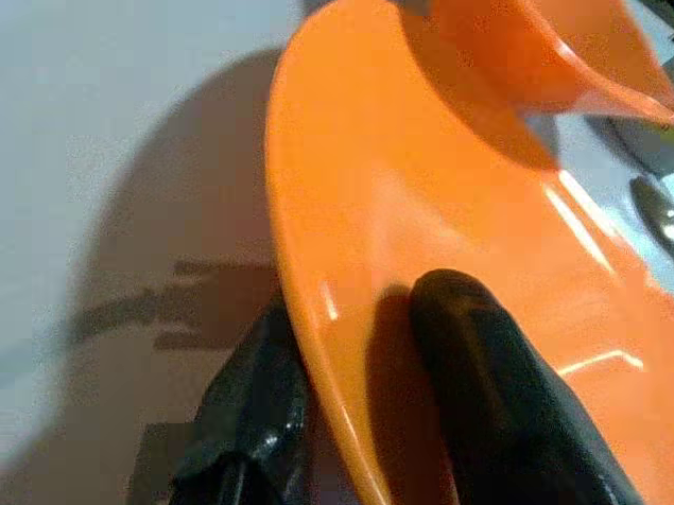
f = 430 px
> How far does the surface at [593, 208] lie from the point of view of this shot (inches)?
About 8.3 in.
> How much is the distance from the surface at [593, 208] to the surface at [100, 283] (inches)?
~8.5 in
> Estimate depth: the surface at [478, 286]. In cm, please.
Roughly 8.8 cm from the viewpoint.
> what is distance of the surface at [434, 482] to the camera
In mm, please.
The depth is 71 mm.
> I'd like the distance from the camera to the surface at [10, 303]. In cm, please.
The camera is 8.0 cm from the surface at [10, 303].
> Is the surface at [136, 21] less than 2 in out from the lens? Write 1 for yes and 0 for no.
0
